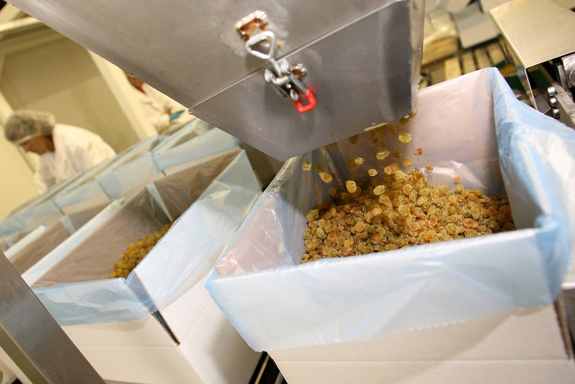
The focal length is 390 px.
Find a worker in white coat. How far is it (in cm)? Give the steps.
Position in the image: (55, 145)
Endpoints: (5, 124), (99, 163)
Size in the image = sqrt((99 - 5)^2 + (163 - 124)^2) = 102 px
Real size: about 54.0 cm
Depth = focal length * real size / size in the image = 390 * 54.0 / 102 = 206.5 cm
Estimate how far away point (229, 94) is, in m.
0.61
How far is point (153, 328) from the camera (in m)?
0.77
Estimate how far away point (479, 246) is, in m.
0.50
